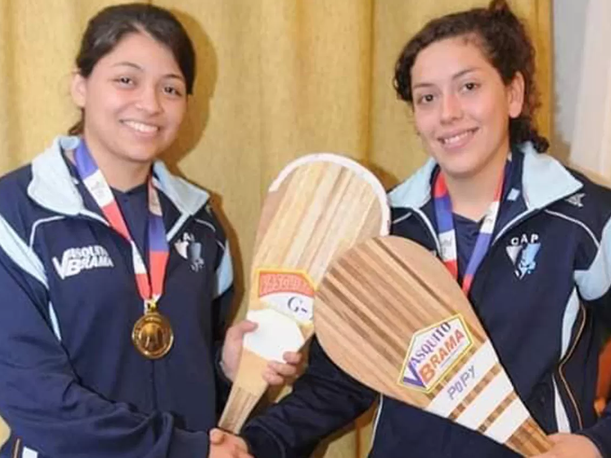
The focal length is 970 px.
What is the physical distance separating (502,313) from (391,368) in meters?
0.18

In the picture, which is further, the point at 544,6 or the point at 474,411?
the point at 544,6

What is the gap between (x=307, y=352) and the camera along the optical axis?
1626mm

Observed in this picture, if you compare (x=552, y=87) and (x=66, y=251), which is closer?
(x=66, y=251)

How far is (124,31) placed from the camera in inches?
57.4

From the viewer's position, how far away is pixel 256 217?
1.81 metres

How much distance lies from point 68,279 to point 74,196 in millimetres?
122

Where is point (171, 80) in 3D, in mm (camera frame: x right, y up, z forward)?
(-204, 226, 1480)

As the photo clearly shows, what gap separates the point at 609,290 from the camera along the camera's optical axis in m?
1.39

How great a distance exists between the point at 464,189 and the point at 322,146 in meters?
0.38

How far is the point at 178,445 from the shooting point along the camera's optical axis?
4.41 feet

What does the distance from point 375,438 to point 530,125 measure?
544 mm

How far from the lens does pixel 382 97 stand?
1824mm

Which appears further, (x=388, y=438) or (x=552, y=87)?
(x=552, y=87)

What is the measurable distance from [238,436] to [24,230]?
0.43 meters

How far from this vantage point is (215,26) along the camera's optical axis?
1.76m

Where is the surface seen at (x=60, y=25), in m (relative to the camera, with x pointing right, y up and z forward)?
(-0.42, 0.35, 1.67)

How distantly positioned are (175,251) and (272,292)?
163 millimetres

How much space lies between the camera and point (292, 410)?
4.91 ft

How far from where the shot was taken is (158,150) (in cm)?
148

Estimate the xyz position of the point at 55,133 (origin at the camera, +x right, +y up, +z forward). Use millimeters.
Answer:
(-431, 165, 1691)
